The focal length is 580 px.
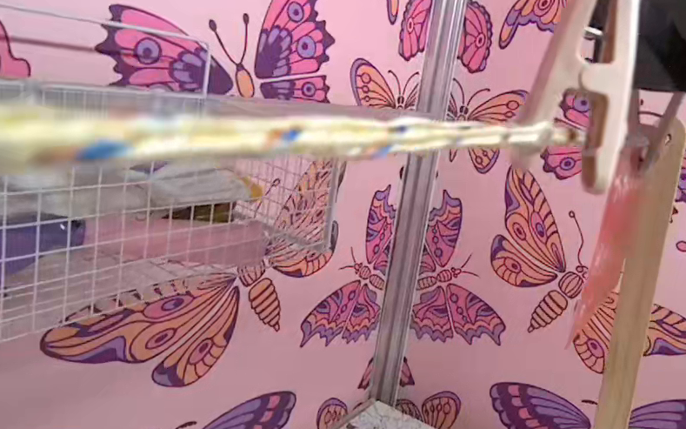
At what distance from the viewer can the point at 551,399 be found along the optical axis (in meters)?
0.801

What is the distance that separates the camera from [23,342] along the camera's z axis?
505mm

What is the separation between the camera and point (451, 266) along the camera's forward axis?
883mm

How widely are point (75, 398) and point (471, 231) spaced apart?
51.9 cm

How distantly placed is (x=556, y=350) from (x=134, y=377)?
520 millimetres

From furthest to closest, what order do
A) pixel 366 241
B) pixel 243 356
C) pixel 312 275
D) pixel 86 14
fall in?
pixel 366 241 > pixel 312 275 > pixel 243 356 > pixel 86 14

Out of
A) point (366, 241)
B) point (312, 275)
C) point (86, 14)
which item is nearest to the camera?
point (86, 14)

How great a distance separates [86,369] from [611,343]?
1.429 ft

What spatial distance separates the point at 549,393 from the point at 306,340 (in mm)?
346

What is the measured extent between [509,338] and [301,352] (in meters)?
0.294

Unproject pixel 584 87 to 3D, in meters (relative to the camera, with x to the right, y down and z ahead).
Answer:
(0.060, -0.029, 0.134)

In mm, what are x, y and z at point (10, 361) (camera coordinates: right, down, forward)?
(-234, 100, 502)

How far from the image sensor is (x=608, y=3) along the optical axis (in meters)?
0.139

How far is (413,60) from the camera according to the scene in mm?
818

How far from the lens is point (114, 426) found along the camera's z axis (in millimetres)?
588

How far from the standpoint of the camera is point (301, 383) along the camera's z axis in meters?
0.799

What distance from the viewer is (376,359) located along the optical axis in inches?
37.07

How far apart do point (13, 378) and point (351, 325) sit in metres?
0.441

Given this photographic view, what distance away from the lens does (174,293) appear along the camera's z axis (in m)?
0.603

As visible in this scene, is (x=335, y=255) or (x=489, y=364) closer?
(x=335, y=255)

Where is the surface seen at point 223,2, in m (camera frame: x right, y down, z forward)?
(-0.101, -0.182, 0.561)

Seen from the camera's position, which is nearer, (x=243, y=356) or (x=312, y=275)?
(x=243, y=356)
